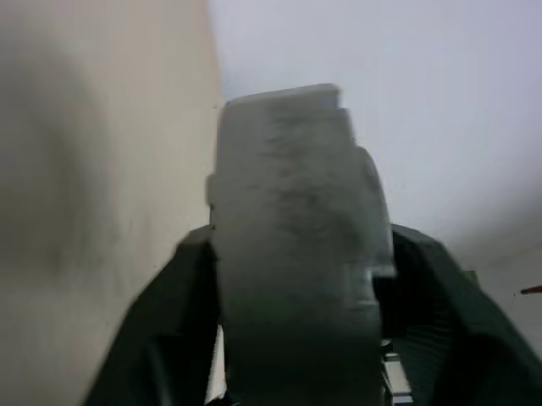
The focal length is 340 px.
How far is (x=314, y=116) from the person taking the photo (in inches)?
3.24

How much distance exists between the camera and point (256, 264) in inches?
2.70

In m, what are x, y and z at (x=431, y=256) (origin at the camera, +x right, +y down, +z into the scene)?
(0.033, 0.011, 0.068)

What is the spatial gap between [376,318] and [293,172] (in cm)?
3.5

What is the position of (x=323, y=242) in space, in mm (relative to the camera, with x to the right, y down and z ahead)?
(11, 8, 69)

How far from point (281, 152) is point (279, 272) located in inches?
1.11

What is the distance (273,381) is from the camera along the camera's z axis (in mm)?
66

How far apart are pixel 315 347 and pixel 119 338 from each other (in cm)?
3.6

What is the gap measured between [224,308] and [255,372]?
0.046 ft

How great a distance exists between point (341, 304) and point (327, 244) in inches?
0.48

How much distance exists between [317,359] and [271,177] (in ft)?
0.126

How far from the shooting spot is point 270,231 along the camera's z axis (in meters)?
0.071

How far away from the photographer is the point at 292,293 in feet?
0.216

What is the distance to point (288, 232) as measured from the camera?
7.0 centimetres

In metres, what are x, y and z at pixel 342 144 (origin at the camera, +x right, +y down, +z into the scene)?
(0.017, -0.014, 0.078)

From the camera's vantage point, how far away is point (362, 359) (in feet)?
0.203

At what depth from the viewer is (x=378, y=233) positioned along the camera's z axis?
0.223ft

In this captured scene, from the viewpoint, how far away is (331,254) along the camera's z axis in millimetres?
68
